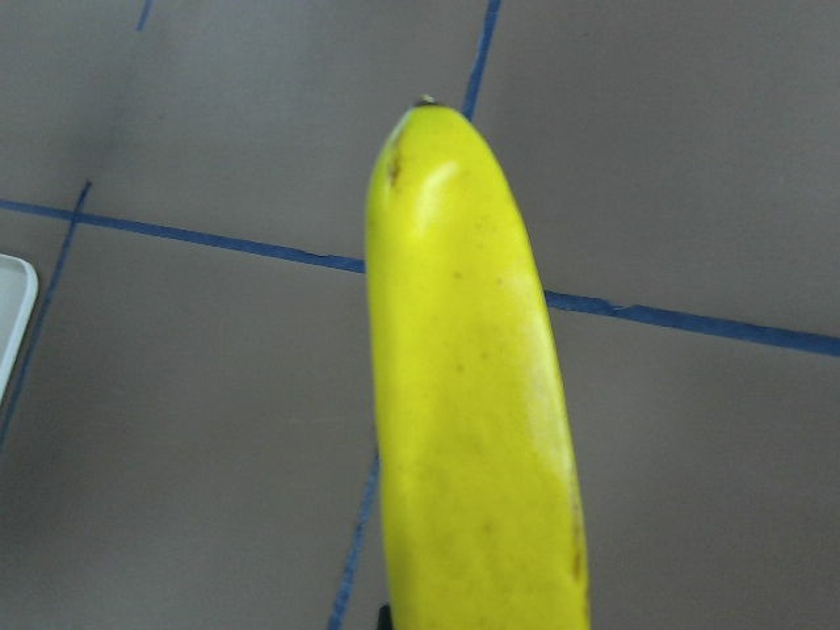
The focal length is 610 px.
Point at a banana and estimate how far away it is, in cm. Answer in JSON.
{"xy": [482, 517], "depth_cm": 11.7}
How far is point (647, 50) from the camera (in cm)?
39.3
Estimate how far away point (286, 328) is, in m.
0.47
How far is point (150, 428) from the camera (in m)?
0.50
